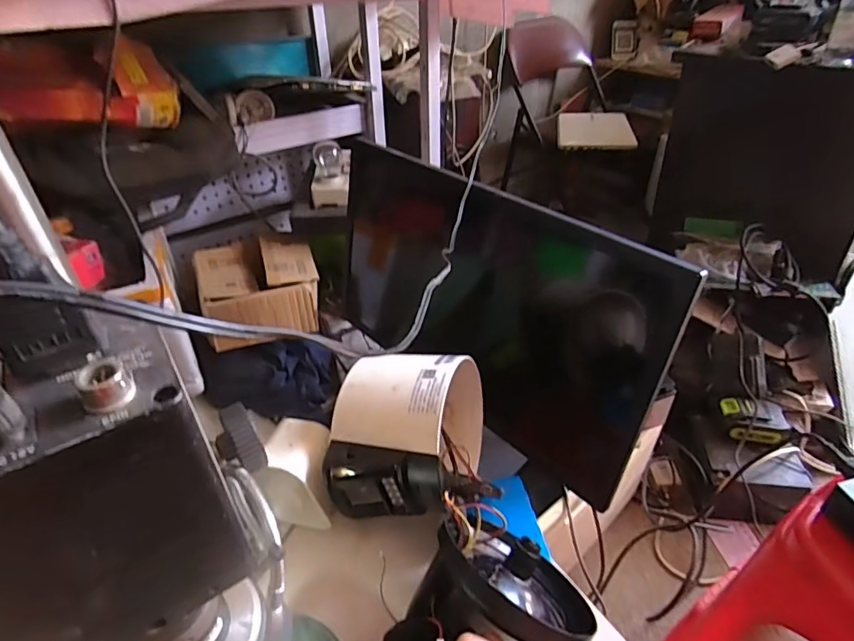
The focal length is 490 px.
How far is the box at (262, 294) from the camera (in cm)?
96.4
